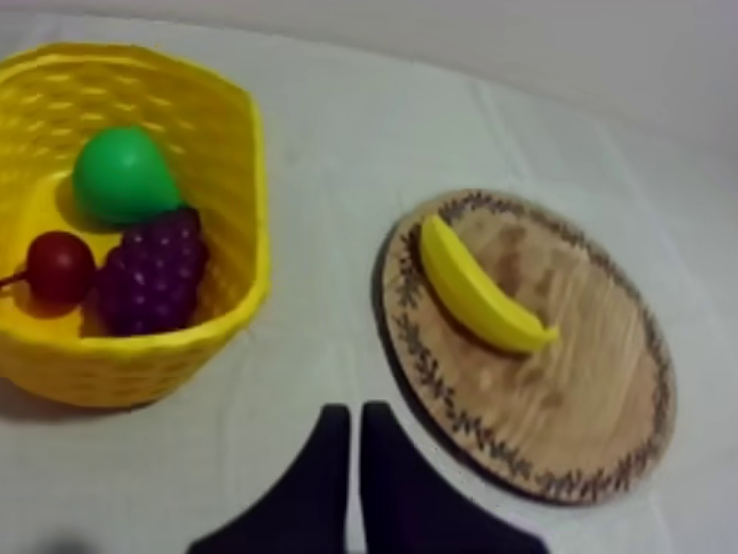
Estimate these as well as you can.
Query: Estimate the distance between the camera and the green pear at [124, 174].
Result: 35.6 centimetres
Query: Would you say the small red fruit at [59, 268] or the point at [186, 142] is farther from the camera?
Result: the point at [186, 142]
Query: What distance is the banana at [480, 290] from the camera at?
Result: 42.1 centimetres
